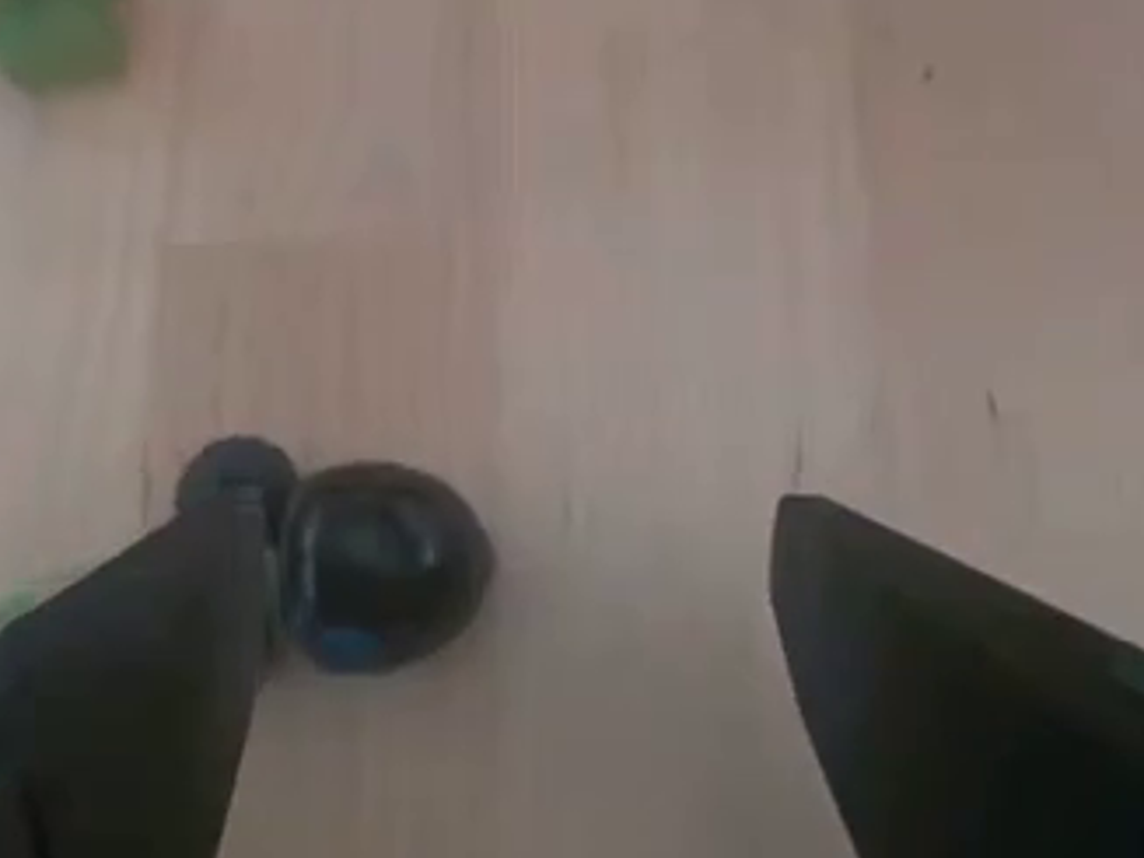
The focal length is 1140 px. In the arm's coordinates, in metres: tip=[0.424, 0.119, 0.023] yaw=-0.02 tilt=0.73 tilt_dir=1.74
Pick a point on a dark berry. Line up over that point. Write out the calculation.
Dark berry: at (376, 565)
Spot straight below the gripper: (555, 607)
Gap right in the picture ≈ -0.018 m
Gap up in the picture ≈ 0.003 m
Picture right, in the arm's axes = (cos(yaw), sin(yaw)) = (cos(-0.02), sin(-0.02)) = (1.000, -0.020)
Picture up, in the arm's axes = (-sin(yaw), cos(yaw)) = (0.020, 1.000)
Move = gap right * picture right + gap up * picture up = -0.018 * (1.000, -0.020) + 0.003 * (0.020, 1.000) = (-0.018, 0.003) m
New position = tip + move = (0.424, 0.119) + (-0.018, 0.003) = (0.406, 0.122) m
Length of the move = sqrt((-0.018)^2 + 0.003^2) = 0.018 m
Lined up before moving (within 0.02 m)? 0.018 < 0.02, so yes
